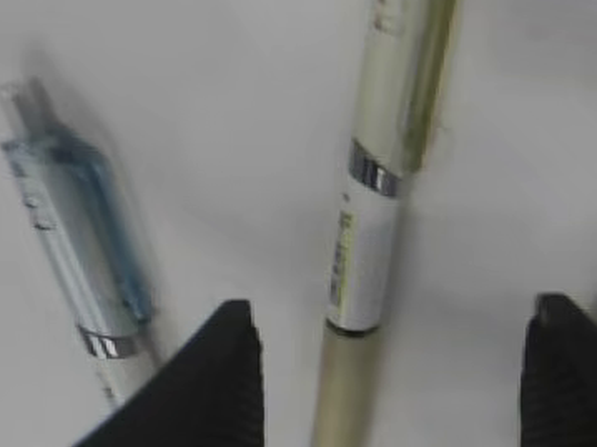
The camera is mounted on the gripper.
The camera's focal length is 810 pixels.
Tell me how much farther the gripper must advance to line up with the beige pen at pixel column 376, row 230.
4.3 cm

Tell me the sideways distance I'd have to cover to line up with the beige pen at pixel column 376, row 230.
left by 0.1 cm

